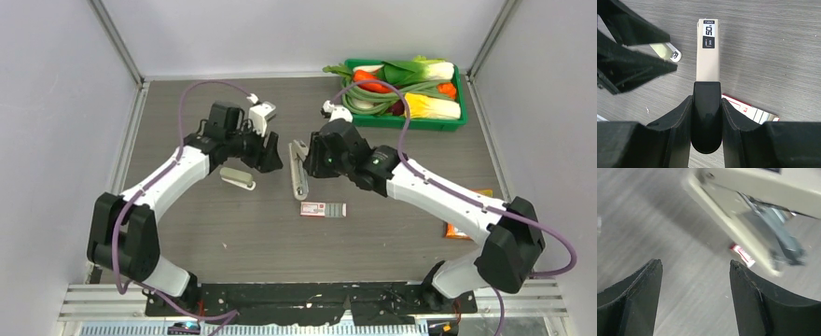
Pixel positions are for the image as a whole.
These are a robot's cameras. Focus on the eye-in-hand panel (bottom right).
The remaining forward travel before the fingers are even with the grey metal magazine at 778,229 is 2.1 cm.
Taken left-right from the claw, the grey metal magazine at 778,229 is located 6.4 cm right.
